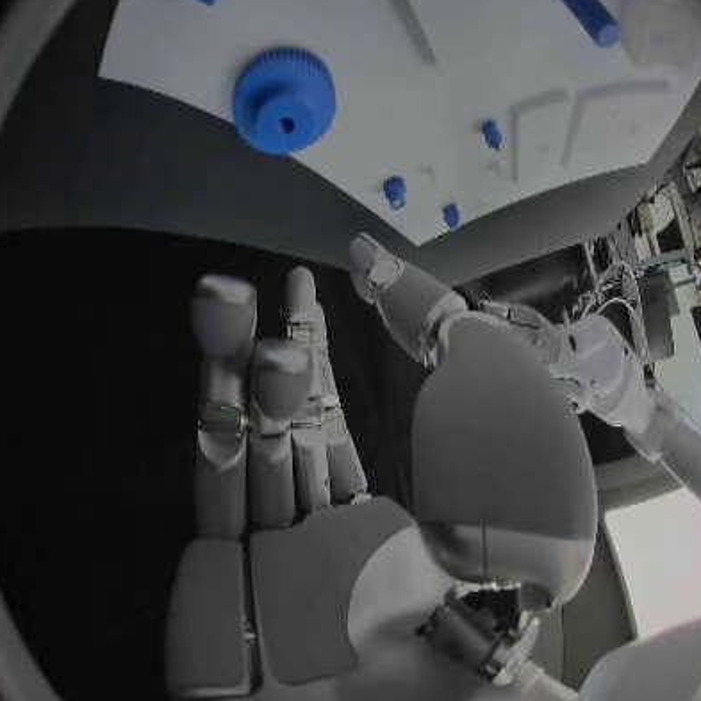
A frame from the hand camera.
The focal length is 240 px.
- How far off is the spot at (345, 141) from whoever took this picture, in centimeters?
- about 16 cm
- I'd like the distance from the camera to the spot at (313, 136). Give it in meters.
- about 0.13 m
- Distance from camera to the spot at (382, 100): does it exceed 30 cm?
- no
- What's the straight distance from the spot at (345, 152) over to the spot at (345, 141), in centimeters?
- about 1 cm
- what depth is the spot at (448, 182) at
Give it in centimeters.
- about 22 cm
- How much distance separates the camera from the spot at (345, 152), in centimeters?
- about 17 cm
